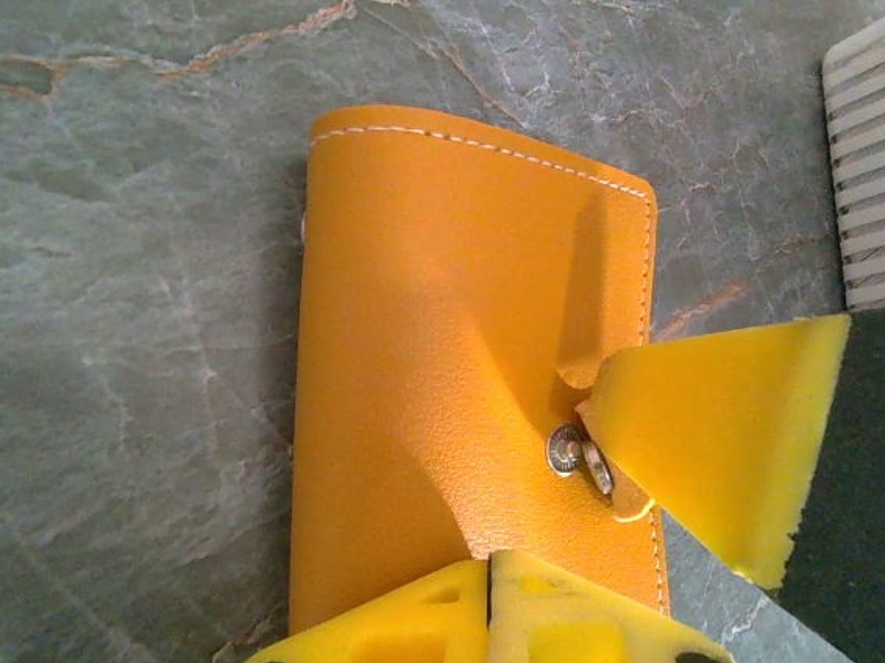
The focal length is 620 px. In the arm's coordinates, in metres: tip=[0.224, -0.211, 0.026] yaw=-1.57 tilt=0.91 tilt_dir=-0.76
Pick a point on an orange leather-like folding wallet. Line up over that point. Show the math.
Orange leather-like folding wallet: pixel (453, 328)
Going straight down, the gripper lands at: (428, 570)
Gap right in the picture ≈ -0.010 m (measured in the arm's xy plane; from this camera angle, the point appears right of the landing spot)
Gap up in the picture ≈ 0.038 m
Picture right, in the arm's axes = (cos(yaw), sin(yaw)) = (cos(-1.57), sin(-1.57)) = (0.001, -1.000)
Picture up, in the arm's axes = (-sin(yaw), cos(yaw)) = (1.000, 0.001)
Move = gap right * picture right + gap up * picture up = -0.010 * (0.001, -1.000) + 0.038 * (1.000, 0.001) = (0.038, 0.010) m
Goal = tip + move = (0.224, -0.211) + (0.038, 0.010) = (0.262, -0.201) m
Length of the move = sqrt(0.038^2 + 0.010^2) = 0.039 m
Lined up before the move (within 0.02 m)? 0.039 >= 0.02, so no
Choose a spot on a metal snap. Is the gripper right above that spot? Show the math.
Metal snap: pixel (565, 450)
Going straight down, the gripper lands at: (428, 570)
Gap right in the picture ≈ 0.013 m
Gap up in the picture ≈ 0.021 m
Picture right, in the arm's axes = (cos(yaw), sin(yaw)) = (cos(-1.57), sin(-1.57)) = (0.001, -1.000)
Picture up, in the arm's axes = (-sin(yaw), cos(yaw)) = (1.000, 0.001)
Move = gap right * picture right + gap up * picture up = 0.013 * (0.001, -1.000) + 0.021 * (1.000, 0.001) = (0.021, -0.013) m
Goal = tip + move = (0.224, -0.211) + (0.021, -0.013) = (0.245, -0.224) m
Length of the move = sqrt(0.021^2 + (-0.013)^2) = 0.025 m
Lined up (within 0.02 m)? 0.025 >= 0.02, so no
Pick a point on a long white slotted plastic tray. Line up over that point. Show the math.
Long white slotted plastic tray: pixel (882, 172)
Going straight down, the gripper lands at: (428, 570)
Gap right in the picture ≈ 0.180 m
Gap up in the picture ≈ 0.121 m
Picture right, in the arm's axes = (cos(yaw), sin(yaw)) = (cos(-1.57), sin(-1.57)) = (0.001, -1.000)
Picture up, in the arm's axes = (-sin(yaw), cos(yaw)) = (1.000, 0.001)
Move = gap right * picture right + gap up * picture up = 0.180 * (0.001, -1.000) + 0.121 * (1.000, 0.001) = (0.121, -0.180) m
Goal = tip + move = (0.224, -0.211) + (0.121, -0.180) = (0.345, -0.391) m
Length of the move = sqrt(0.121^2 + (-0.180)^2) = 0.217 m
Lined up before the move (within 0.02 m)? 0.217 >= 0.02, so no
